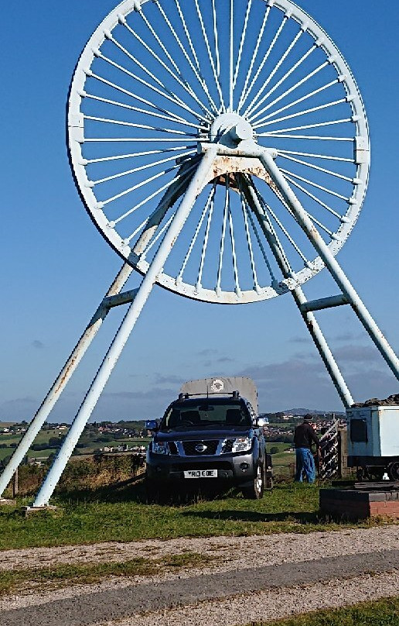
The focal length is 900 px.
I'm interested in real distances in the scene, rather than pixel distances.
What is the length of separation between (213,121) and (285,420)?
18.5m

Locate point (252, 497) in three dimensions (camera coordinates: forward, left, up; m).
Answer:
(15.19, -0.90, -3.12)

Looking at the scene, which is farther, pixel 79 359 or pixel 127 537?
pixel 79 359

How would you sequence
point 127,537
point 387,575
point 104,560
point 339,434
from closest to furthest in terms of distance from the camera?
point 387,575, point 104,560, point 127,537, point 339,434

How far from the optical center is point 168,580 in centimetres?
776

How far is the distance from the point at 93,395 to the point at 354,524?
5.69 metres

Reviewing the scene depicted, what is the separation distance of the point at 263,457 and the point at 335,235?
5.55 metres

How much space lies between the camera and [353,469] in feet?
69.4

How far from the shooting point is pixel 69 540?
35.6 ft

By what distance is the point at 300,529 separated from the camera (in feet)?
35.3

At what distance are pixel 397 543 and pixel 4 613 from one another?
4.43m

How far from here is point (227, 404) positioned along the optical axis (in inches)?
665

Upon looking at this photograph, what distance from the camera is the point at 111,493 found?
693 inches

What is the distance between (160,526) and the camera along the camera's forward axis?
11.6 m

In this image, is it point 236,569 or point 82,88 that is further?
point 82,88

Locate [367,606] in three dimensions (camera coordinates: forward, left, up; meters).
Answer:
(6.58, -1.24, -2.15)

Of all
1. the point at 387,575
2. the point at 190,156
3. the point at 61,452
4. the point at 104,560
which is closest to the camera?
the point at 387,575

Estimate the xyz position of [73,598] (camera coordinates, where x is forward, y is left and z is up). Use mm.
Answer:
(7223, 1020, -2299)

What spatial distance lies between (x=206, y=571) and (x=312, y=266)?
1170 cm

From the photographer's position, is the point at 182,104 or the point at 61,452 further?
the point at 182,104

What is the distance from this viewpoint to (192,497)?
15.5m

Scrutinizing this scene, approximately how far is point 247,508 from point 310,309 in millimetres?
6783

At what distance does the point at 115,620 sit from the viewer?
645 cm
